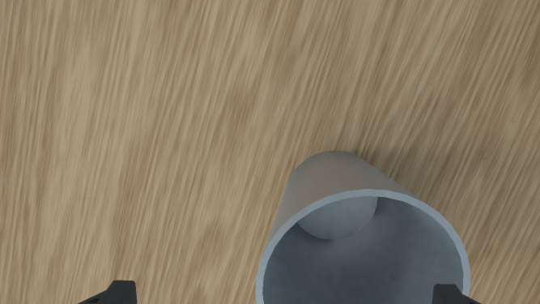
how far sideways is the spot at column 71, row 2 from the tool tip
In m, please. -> 0.124 m left
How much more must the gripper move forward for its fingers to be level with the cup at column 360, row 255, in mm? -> approximately 117 mm
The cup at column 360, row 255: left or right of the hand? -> right
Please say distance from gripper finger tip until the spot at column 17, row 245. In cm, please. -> approximately 23.5 cm
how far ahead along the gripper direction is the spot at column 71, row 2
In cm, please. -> approximately 14.0 cm
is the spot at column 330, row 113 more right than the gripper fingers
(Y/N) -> Y
